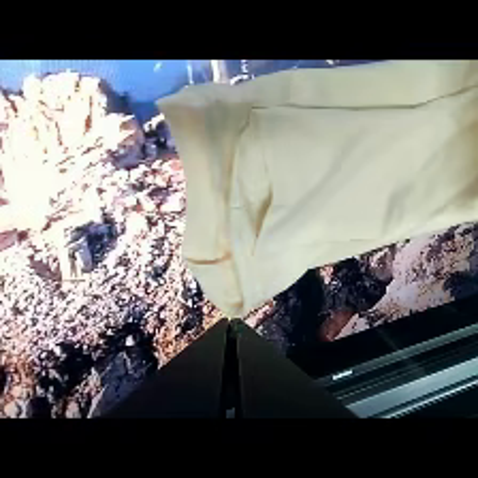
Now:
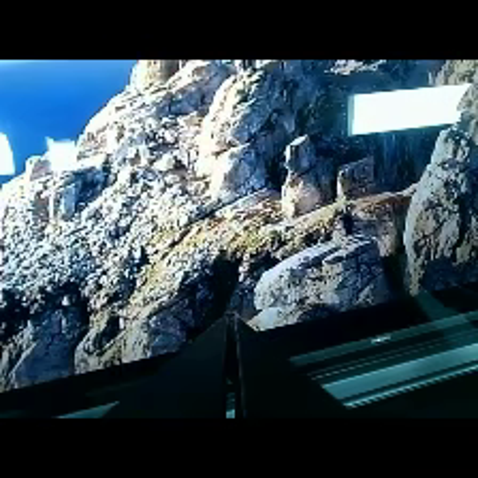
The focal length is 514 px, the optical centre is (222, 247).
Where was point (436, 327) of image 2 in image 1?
[398, 357]
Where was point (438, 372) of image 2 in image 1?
[406, 402]
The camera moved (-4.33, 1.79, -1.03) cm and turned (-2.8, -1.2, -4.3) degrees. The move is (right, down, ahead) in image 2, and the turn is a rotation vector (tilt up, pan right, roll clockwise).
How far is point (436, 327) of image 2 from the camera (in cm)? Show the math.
In image 1: (398, 357)
Lens distortion: small
With the camera's turn undone = (398, 357) rotated by (2.8, 1.2, 4.3) degrees = (400, 345)
Parallax in x = 400 - 436 = -36 px
Pixels from centre = 400 - 222 = 178 px
Depth = (focal length × move right - pixels from centre × move ahead) / parallax = (514 × (-4.33) - 178 × (-1.03)) / (-36) = (-2225.62 - (-183.34)) / (-36) = -2042.28 / (-36) = 56.7 cm
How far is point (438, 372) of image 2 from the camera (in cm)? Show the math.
In image 1: (406, 402)
Lens distortion: small
With the camera's turn undone = (406, 402) rotated by (2.8, 1.2, 4.3) degrees = (404, 390)
Parallax in x = 404 - 438 = -34 px
Pixels from centre = 404 - 222 = 182 px
Depth = (focal length × move right - pixels from centre × move ahead) / parallax = (514 × (-4.33) - 182 × (-1.03)) / (-34) = (-2225.62 - (-187.46)) / (-34) = -2038.16 / (-34) = 59.9 cm
